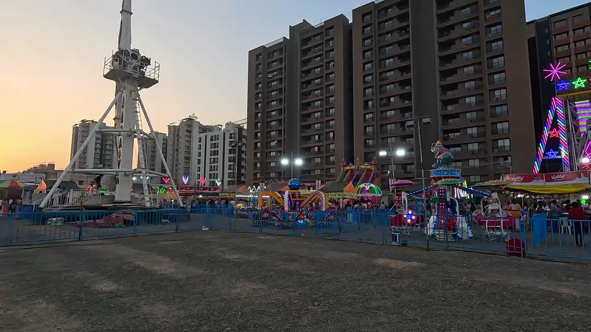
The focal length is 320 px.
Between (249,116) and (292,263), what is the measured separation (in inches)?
2763

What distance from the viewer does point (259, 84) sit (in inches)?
3027

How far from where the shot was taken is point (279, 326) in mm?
4520

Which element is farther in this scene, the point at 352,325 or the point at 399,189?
the point at 399,189

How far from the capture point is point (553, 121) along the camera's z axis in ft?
109

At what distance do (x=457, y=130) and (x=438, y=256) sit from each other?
4510 cm

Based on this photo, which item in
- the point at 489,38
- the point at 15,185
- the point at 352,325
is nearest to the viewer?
the point at 352,325

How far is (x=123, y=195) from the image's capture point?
25.4 metres

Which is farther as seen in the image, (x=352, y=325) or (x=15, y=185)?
(x=15, y=185)

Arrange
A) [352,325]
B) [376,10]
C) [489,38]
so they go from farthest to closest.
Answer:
[376,10] → [489,38] → [352,325]

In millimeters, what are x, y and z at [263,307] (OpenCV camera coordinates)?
(-520, 2325, 5332)

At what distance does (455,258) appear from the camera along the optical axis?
386 inches

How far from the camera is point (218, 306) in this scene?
535 centimetres

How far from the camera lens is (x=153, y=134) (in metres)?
27.2

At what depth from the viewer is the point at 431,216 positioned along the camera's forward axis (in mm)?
15352

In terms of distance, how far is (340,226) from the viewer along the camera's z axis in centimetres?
1684

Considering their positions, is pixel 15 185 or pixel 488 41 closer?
pixel 15 185

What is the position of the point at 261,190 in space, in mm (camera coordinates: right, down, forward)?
(-4672, 3401, 44688)

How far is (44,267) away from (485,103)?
2061 inches

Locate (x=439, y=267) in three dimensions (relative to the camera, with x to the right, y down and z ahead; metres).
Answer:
(3.78, 2.67, 8.50)

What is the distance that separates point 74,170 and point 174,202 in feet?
46.2

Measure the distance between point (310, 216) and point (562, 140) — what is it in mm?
24647

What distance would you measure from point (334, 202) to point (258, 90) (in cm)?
5206
